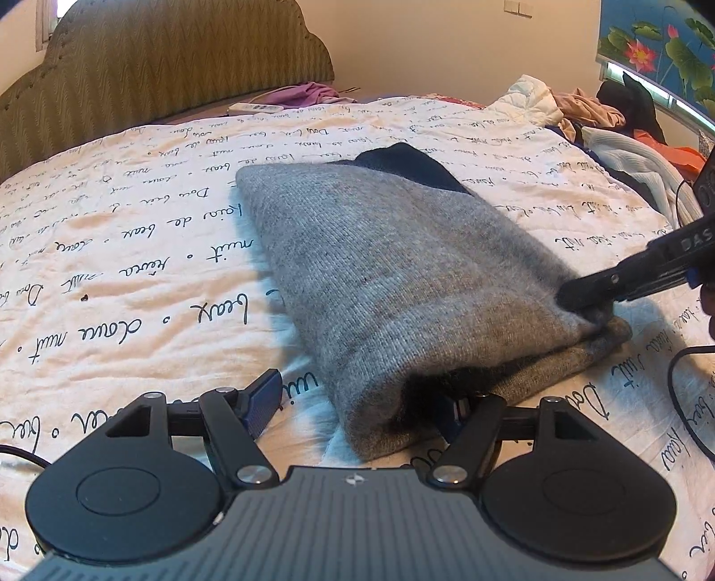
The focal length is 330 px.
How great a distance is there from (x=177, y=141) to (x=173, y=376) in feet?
1.604

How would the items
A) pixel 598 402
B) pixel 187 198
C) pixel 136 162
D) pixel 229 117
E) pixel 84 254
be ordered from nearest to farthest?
pixel 598 402 < pixel 84 254 < pixel 187 198 < pixel 136 162 < pixel 229 117

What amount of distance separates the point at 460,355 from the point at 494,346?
0.69 inches

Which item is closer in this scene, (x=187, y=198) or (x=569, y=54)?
(x=187, y=198)

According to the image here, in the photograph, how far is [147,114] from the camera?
862 mm

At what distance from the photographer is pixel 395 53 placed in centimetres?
166.0

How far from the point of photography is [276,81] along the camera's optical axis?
4.648 feet

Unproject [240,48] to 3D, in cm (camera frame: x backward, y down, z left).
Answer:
(-109.8, -111.1, 49.7)

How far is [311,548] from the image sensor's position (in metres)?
0.040

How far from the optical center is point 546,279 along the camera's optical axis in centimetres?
17.3

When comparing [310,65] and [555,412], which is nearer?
[555,412]

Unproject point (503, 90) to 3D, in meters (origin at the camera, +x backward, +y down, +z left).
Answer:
(-1.568, -1.262, -0.911)

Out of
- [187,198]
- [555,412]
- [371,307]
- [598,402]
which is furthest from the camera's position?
[187,198]

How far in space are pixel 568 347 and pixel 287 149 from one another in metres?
0.415

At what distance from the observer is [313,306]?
0.443 feet

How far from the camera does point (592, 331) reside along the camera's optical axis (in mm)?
156

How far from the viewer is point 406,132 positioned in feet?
1.763

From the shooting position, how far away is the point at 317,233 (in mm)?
154

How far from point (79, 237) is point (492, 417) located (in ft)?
1.171

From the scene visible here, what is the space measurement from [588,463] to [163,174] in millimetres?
470

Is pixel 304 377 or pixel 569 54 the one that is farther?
pixel 569 54

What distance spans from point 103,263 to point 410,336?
0.821 ft

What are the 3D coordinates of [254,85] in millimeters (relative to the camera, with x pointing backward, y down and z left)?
(-1292, -1017, 468)
